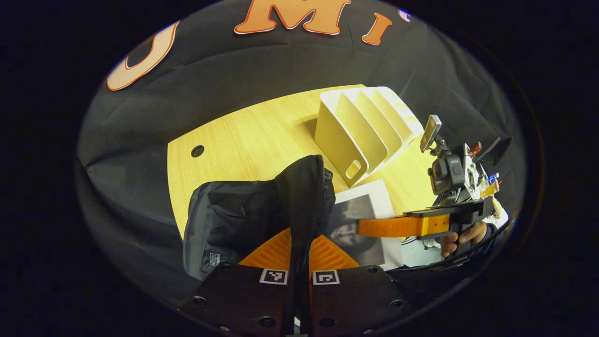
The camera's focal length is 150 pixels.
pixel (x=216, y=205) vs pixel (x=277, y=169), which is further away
Pixel (x=277, y=169), I'd say.
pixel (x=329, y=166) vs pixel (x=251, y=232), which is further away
Pixel (x=329, y=166), I'd say.
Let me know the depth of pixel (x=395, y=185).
The camera is 44.5 centimetres from pixel (x=395, y=185).
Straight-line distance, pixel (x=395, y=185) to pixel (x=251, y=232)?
My estimate is 47.9 centimetres.
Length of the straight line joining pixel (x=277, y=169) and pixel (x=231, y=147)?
19.1 centimetres
